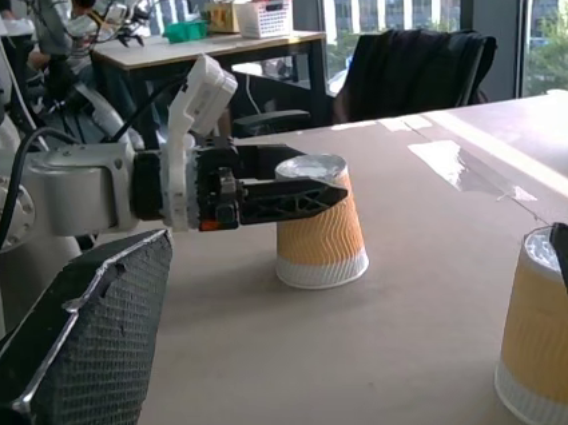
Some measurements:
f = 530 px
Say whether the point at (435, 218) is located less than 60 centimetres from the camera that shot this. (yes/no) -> Yes
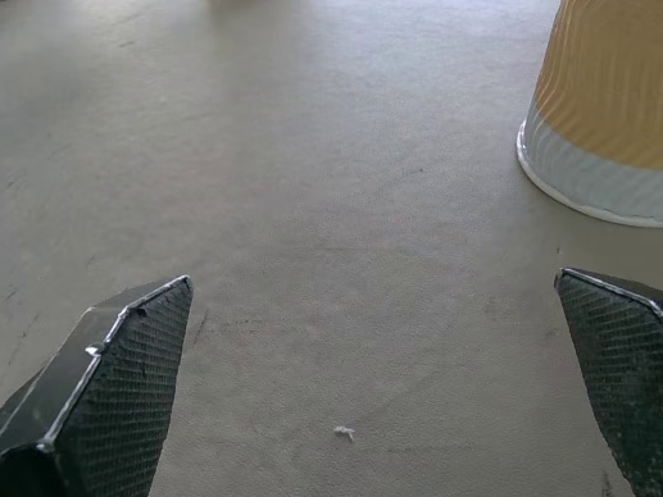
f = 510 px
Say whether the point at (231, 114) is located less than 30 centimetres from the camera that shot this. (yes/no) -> Yes
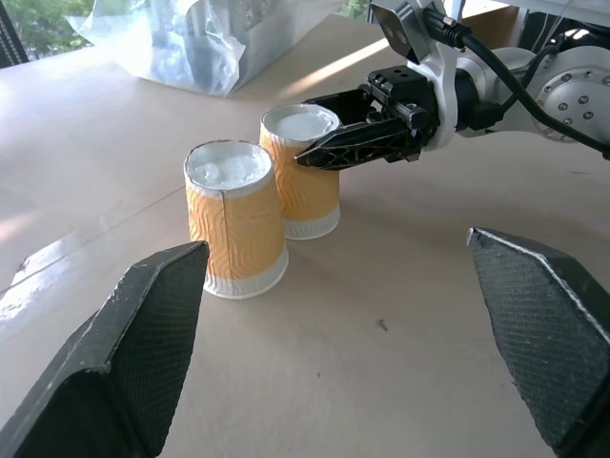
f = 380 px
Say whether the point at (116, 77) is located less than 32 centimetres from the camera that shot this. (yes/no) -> No
